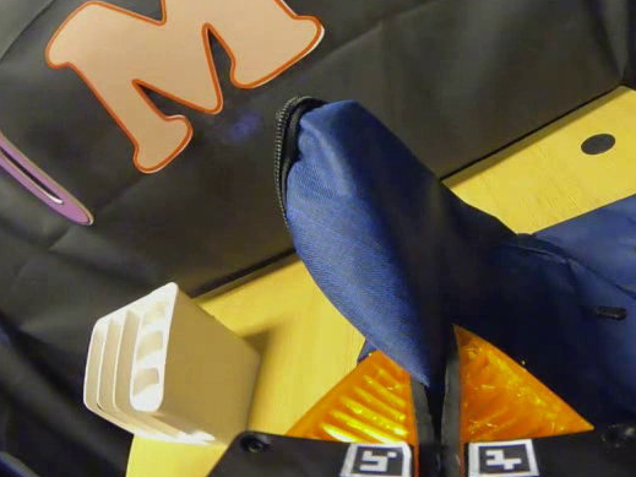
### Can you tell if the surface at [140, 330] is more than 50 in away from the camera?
Nope.

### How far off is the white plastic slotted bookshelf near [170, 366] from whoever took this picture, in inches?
Around 17.8 in.

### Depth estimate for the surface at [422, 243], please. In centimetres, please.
Around 14.9 cm.

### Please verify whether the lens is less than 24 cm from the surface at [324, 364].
Nope.

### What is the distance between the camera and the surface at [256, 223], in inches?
26.6 in from the camera.

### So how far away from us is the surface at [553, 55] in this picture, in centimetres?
The surface at [553, 55] sits about 42.3 cm away.

